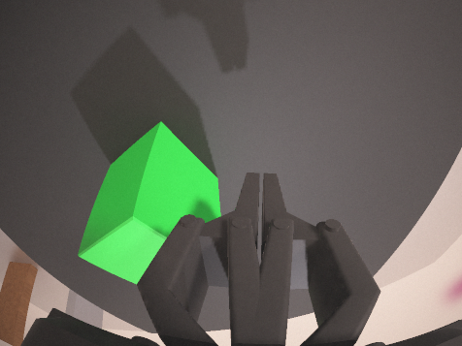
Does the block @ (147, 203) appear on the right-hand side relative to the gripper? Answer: No
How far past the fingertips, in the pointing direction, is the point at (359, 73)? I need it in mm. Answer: Around 63mm
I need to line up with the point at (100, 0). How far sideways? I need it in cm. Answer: 8.6cm to the left
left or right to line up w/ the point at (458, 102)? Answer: Right
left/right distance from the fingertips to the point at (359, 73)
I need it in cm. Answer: 6.7cm to the right
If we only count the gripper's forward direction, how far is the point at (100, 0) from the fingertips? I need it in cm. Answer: Around 1.7cm
